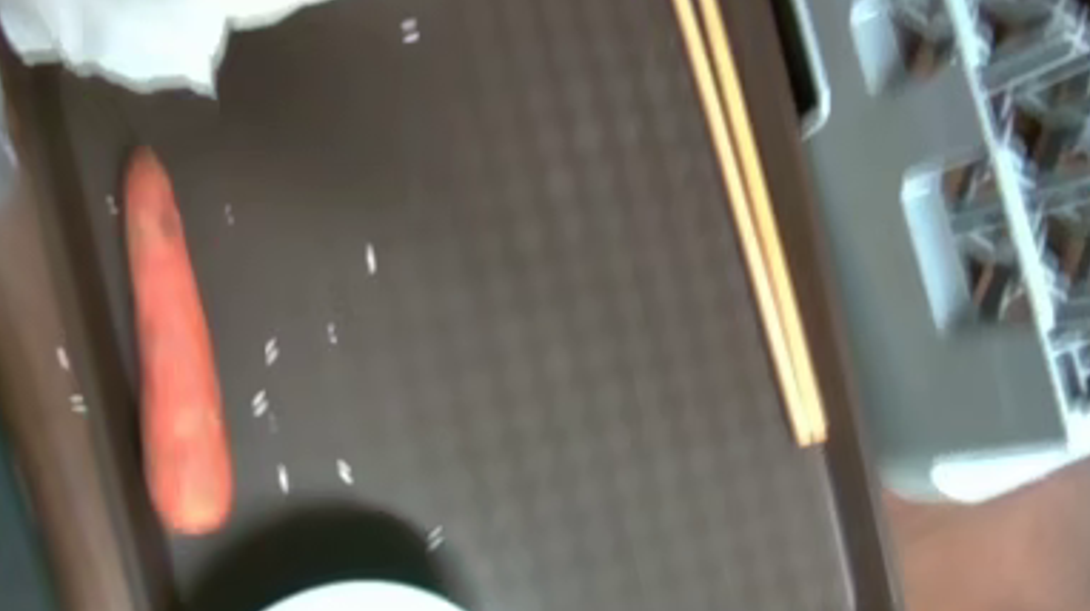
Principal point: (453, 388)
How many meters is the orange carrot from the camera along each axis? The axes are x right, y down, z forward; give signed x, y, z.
-0.092, 0.013, 0.314
